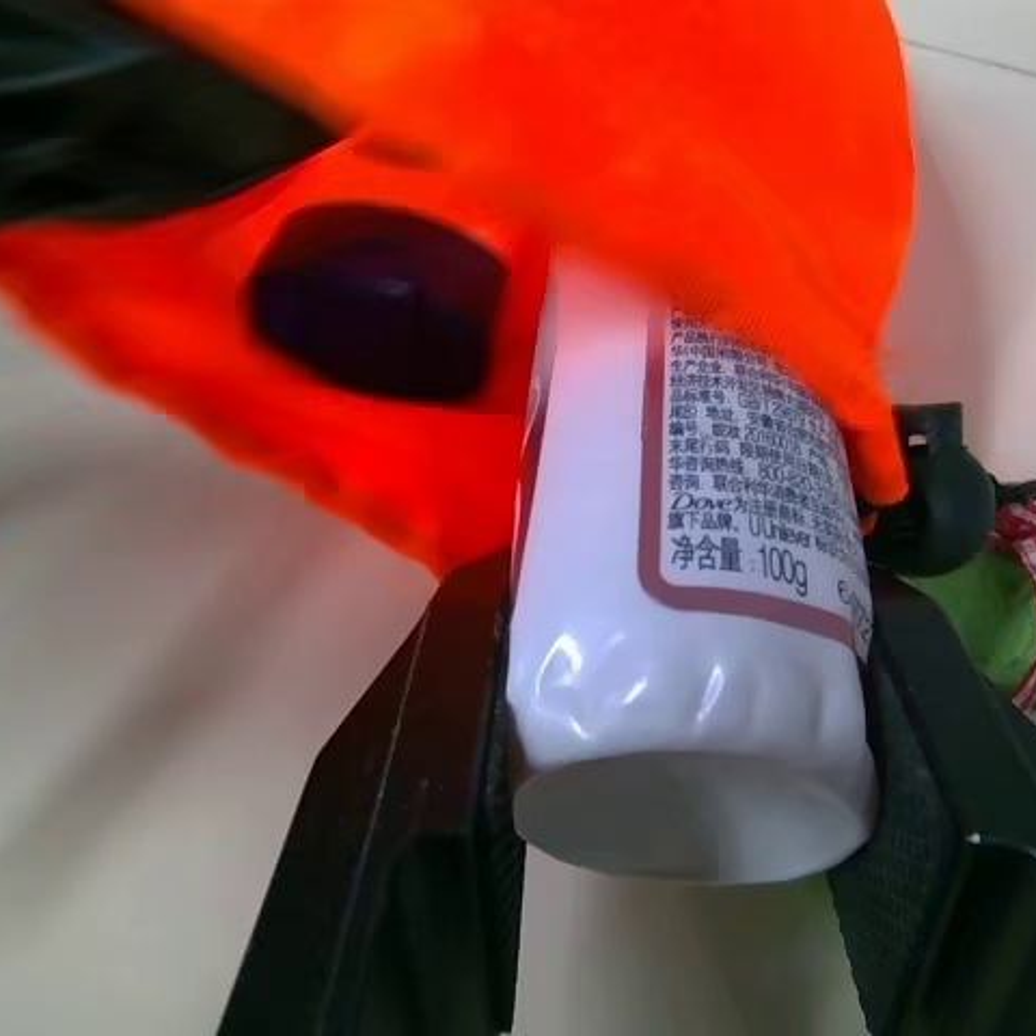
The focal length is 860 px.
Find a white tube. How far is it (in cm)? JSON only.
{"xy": [689, 631], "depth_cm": 6.2}
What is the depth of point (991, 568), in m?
0.119
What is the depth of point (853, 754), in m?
0.063
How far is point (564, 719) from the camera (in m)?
0.061
